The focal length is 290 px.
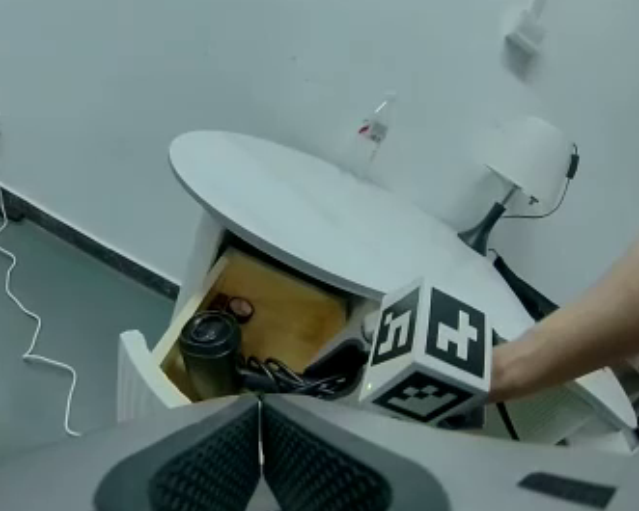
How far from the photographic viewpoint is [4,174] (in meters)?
0.868

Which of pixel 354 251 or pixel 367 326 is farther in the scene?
pixel 354 251

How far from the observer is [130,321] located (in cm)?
91.4

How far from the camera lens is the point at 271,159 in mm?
575

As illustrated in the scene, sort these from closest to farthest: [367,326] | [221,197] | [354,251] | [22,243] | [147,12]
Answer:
1. [367,326]
2. [221,197]
3. [354,251]
4. [147,12]
5. [22,243]

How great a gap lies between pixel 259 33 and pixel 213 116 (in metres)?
0.272

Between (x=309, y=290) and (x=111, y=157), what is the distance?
888mm

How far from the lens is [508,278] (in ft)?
2.357

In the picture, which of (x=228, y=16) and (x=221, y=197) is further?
(x=228, y=16)

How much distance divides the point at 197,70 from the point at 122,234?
2.259 feet

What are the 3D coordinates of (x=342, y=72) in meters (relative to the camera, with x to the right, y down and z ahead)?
(0.078, -0.489, 0.719)

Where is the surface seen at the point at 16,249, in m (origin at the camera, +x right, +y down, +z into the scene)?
(-1.265, -0.026, 0.825)

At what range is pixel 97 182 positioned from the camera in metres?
0.880

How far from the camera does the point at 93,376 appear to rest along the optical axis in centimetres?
68.8

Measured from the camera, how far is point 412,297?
0.705 ft

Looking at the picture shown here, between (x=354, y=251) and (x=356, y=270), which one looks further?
(x=354, y=251)

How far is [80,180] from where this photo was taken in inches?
34.54

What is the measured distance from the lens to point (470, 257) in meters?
0.702

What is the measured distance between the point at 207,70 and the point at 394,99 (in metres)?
0.525

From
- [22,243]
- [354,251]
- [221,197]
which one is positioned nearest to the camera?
[221,197]

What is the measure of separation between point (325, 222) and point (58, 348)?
0.944 meters

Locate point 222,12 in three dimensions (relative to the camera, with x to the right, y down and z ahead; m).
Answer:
(-0.235, -0.683, 0.640)

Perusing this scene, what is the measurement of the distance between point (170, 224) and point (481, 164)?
1024 millimetres
